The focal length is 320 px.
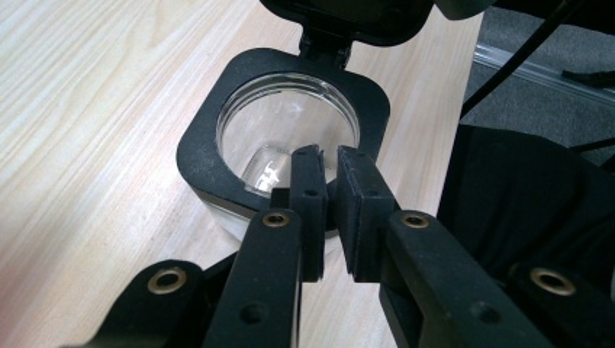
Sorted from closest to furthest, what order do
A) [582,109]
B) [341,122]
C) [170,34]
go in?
[341,122]
[170,34]
[582,109]

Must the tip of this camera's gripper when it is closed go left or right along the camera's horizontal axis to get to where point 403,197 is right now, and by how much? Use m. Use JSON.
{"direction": "right", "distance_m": 0.053}

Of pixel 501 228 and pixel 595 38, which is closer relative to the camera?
pixel 501 228

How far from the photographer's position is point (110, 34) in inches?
9.97

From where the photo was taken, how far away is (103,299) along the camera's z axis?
0.17m

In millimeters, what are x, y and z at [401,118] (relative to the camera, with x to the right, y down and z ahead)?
(69, -41, 231)

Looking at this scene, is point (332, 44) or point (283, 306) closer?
point (283, 306)

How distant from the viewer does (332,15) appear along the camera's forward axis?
0.13 meters

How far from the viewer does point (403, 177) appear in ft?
0.69

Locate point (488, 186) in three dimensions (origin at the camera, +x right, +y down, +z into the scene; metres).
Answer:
(0.178, 0.012, 0.309)

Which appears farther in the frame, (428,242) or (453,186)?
(453,186)

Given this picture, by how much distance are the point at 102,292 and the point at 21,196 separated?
0.276 feet

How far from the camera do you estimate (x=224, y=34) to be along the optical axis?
10.17 inches

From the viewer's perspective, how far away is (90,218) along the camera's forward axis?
0.620 feet

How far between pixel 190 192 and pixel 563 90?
1288mm

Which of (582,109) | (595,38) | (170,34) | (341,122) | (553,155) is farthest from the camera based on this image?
(595,38)

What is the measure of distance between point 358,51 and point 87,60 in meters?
0.21

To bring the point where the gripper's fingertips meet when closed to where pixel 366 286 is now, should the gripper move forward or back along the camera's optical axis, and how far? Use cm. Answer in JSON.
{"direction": "forward", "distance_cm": 6.8}

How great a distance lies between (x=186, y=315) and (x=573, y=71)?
143.6cm

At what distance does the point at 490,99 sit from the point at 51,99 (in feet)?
3.69

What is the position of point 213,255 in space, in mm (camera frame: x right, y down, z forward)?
(-54, 48, 183)

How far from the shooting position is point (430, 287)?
54 mm

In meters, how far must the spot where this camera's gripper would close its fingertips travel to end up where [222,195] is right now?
0.04

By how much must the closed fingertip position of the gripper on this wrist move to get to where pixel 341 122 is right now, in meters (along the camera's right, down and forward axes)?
(0.004, -0.023, 0.017)

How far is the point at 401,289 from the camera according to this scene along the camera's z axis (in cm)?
7.1

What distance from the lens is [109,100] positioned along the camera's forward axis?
226 millimetres

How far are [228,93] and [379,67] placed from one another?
16.0 cm
